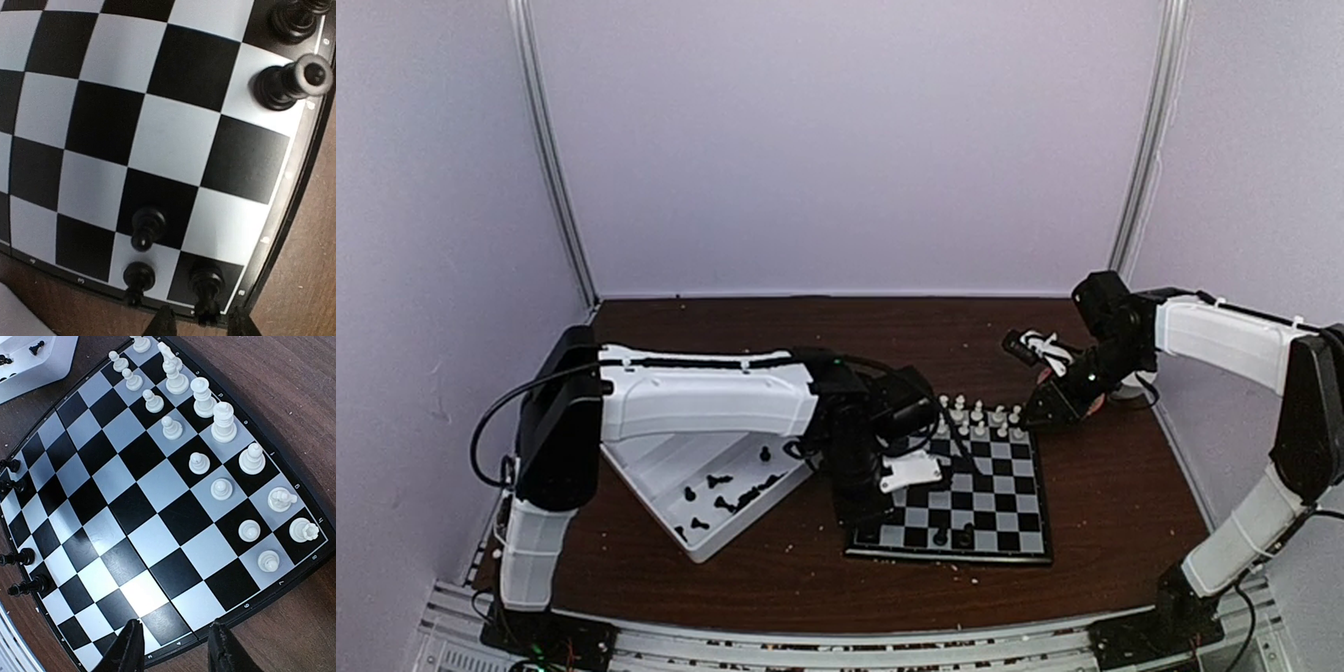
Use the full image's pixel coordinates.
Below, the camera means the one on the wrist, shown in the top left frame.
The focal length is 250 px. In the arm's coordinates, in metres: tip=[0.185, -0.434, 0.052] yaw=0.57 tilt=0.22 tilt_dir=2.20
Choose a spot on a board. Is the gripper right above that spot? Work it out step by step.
Board: at (176, 150)
Where the gripper would land: (201, 317)
Gap right in the image ≈ -0.011 m
Gap up in the image ≈ 0.065 m
Image right, in the arm's axes = (cos(yaw), sin(yaw)) = (cos(0.57), sin(0.57)) = (0.842, 0.540)
Image up, in the arm's axes = (-sin(yaw), cos(yaw)) = (-0.540, 0.842)
Move = gap right · image right + gap up · image up = -0.011 · (0.842, 0.540) + 0.065 · (-0.540, 0.842) = (-0.044, 0.049) m
Goal = tip + move = (0.185, -0.434) + (-0.044, 0.049) = (0.141, -0.385) m
Length of the move = √((-0.044)² + 0.049²) = 0.066 m
Lined up (within 0.02 m)? 0.066 ≥ 0.02, so no
